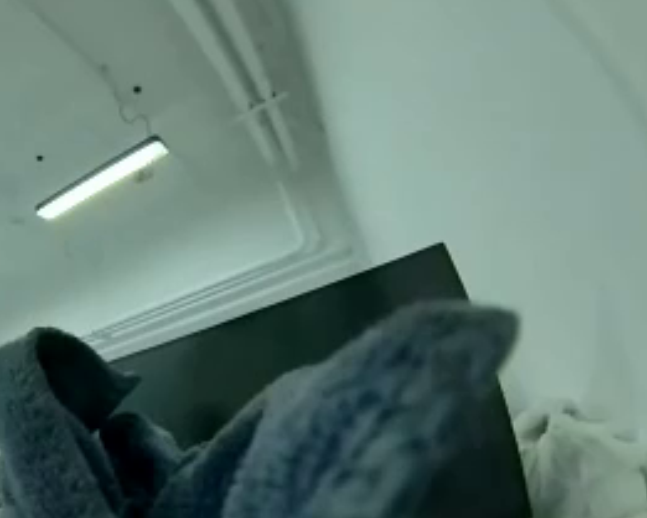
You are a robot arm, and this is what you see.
**Question:** Is the surface at (179, 301) further away from the camera than the surface at (373, 159)?
**Answer:** Yep

**Question:** Is the surface at (375, 70) further away from the camera than the surface at (137, 48)?
**Answer:** Nope

**Question:** Is the surface at (281, 164) further away from the camera than the surface at (370, 105)?
**Answer:** Yep

**Question:** What depth does the camera see the surface at (23, 3) at? No need to be exact.
**Answer:** 5 ft

**Question:** Please determine how far apart the surface at (281, 164) and the surface at (370, 105) are. No need to be exact.
**Answer:** 7 ft

